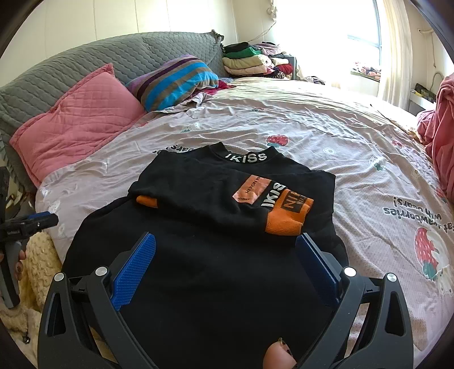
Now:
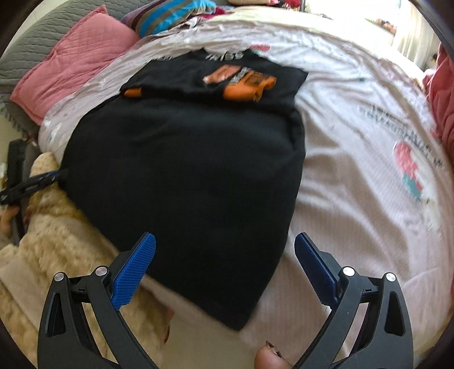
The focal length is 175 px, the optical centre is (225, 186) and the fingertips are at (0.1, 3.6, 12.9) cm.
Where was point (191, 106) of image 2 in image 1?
[228, 243]
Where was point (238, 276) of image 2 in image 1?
out of view
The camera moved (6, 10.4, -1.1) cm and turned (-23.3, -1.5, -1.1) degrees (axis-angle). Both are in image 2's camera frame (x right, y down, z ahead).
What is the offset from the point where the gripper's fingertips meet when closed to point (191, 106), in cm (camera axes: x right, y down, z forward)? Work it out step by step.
In image 1: (228, 243)
Lens distortion: too large to triangulate
Estimated depth ≈ 24.4 cm
Right of the camera ≈ -5.2 cm
Down from the camera ≈ -12.3 cm
Offset = (right, down, depth) - fingertips = (-5.2, -12.3, 24.4) - (0.1, 3.6, 12.9) = (-5.3, -15.9, 11.5) cm
Between the fingers? no
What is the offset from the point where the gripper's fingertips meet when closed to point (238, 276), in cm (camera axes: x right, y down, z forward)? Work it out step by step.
In image 1: out of view, so can't triangulate
Estimated depth ≈ 13.5 cm
Right of the camera ≈ 1.1 cm
Down from the camera ≈ 7.7 cm
Offset = (right, down, depth) - fingertips = (1.1, 7.7, 13.5) - (0.1, 3.6, 12.9) = (1.0, 4.1, 0.6) cm
Between the fingers? no
